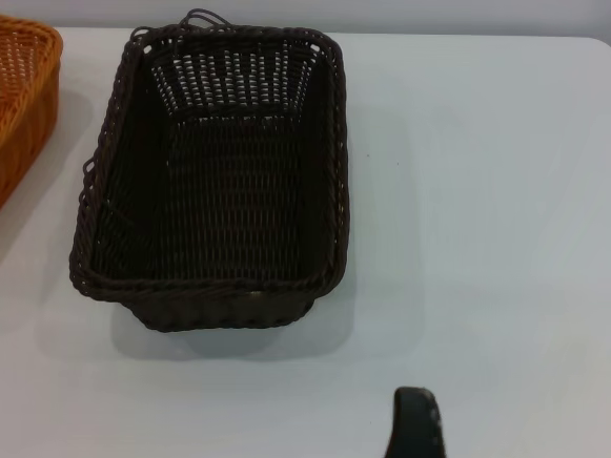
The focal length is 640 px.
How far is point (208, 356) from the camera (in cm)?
53.9
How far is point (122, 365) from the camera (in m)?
0.53
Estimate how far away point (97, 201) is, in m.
0.50
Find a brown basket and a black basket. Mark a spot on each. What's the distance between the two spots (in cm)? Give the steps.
Brown basket: at (21, 95), depth: about 59.0 cm
Black basket: at (210, 179), depth: about 63.3 cm
Offset in the image plane: about 17.8 cm
Depth offset = 63.3 - 59.0 = 4.3 cm
Distance = sqrt(offset in the image plane^2 + depth offset^2) = sqrt(17.8^2 + 4.3^2) = 18.3 cm
